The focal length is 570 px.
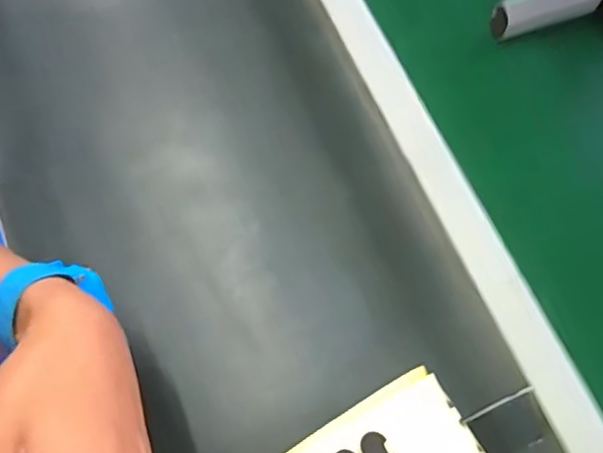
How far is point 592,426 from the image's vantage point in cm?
38.7

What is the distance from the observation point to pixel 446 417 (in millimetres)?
382

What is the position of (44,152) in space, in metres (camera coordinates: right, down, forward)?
(-0.204, -0.059, 0.451)

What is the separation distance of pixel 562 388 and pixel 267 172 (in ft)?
0.87

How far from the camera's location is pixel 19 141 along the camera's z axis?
0.45 m

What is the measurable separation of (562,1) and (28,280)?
0.45 metres

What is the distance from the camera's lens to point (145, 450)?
22.8 cm

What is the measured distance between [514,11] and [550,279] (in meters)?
0.27

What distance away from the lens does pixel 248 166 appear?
45.5cm

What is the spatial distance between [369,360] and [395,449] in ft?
0.20

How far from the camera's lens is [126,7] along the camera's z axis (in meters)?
0.48

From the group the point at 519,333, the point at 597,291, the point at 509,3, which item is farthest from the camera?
the point at 597,291

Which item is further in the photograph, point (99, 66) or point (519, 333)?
point (99, 66)

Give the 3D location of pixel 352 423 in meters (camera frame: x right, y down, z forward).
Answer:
(0.034, 0.131, 0.382)

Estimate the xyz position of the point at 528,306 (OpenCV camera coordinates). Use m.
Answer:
(0.170, 0.060, 0.431)

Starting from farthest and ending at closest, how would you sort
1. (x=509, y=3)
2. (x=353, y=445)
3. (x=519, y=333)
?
(x=509, y=3) → (x=519, y=333) → (x=353, y=445)

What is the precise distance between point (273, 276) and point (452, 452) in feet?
0.56

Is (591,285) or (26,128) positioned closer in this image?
(26,128)

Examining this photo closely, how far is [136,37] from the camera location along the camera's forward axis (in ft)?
1.58

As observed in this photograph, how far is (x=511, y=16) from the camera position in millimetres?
468

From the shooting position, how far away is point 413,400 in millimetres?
384

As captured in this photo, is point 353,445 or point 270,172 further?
point 270,172
